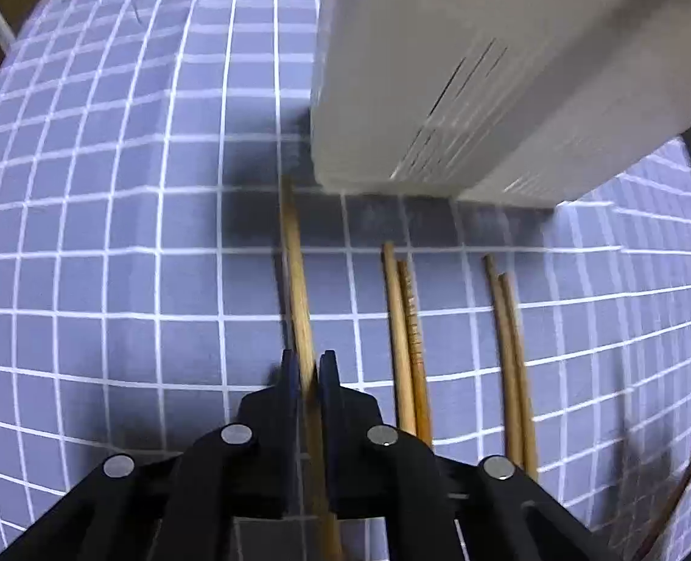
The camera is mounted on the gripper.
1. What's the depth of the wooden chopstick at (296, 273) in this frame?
146mm, roughly.
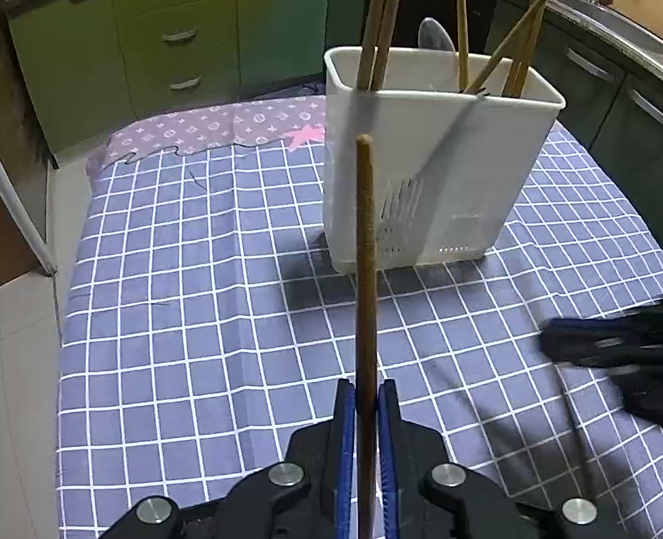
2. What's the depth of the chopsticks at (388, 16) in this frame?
160mm, roughly.
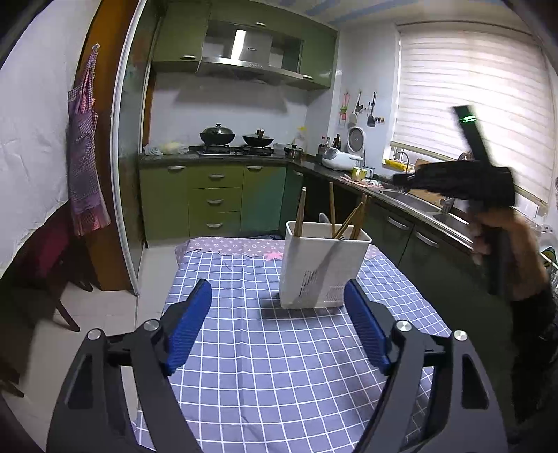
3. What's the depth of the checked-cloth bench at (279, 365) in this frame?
274mm, roughly.
